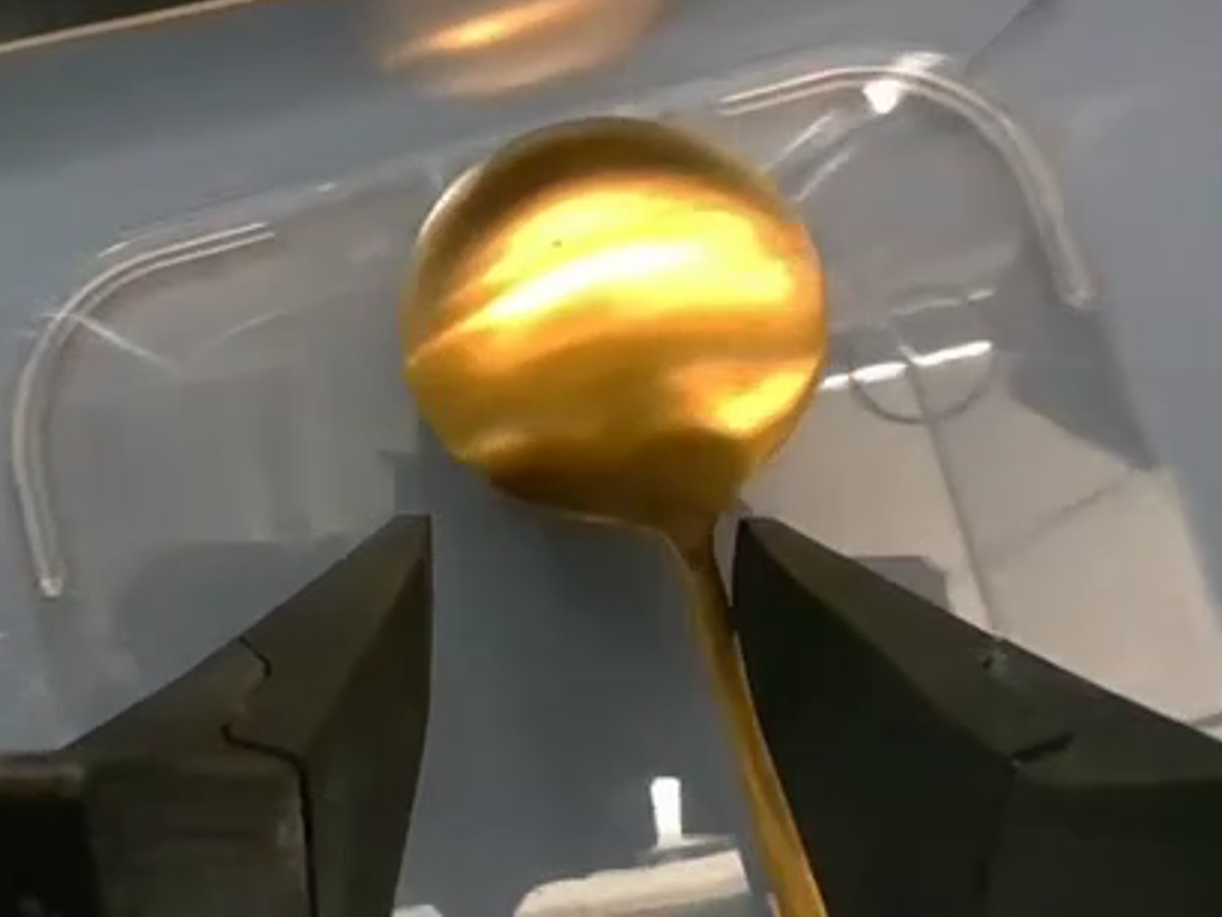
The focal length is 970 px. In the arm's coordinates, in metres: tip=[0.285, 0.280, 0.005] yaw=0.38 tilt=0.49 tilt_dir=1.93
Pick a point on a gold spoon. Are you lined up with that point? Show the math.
Gold spoon: at (613, 294)
Where the gripper would land: (587, 556)
Offset right in the image ≈ 0.001 m
Offset up in the image ≈ 0.027 m
Image right, in the arm's axes = (cos(yaw), sin(yaw)) = (cos(0.38), sin(0.38)) = (0.929, 0.371)
Image up, in the arm's axes = (-sin(yaw), cos(yaw)) = (-0.371, 0.929)
Move = offset right · image right + offset up · image up = 0.001 · (0.929, 0.371) + 0.027 · (-0.371, 0.929) = (-0.009, 0.025) m
New position = tip + move = (0.285, 0.280) + (-0.009, 0.025) = (0.276, 0.305) m
Distance to move = √((-0.009)² + 0.025²) = 0.027 m
Lined up (within 0.02 m)? 0.027 ≥ 0.02, so no
